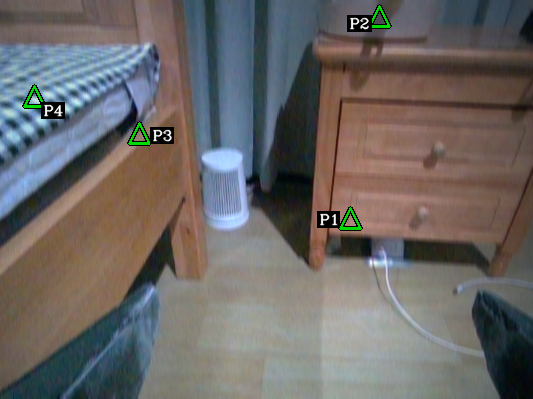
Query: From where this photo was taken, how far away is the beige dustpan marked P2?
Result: The depth is 67.5cm.
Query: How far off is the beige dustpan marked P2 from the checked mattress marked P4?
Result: Just about 54.7cm.
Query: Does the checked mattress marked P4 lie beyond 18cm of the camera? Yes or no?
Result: Yes
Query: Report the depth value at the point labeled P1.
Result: That's 88.6cm.
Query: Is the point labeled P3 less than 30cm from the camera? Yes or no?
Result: No
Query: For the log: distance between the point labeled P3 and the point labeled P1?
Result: 50.7cm or so.
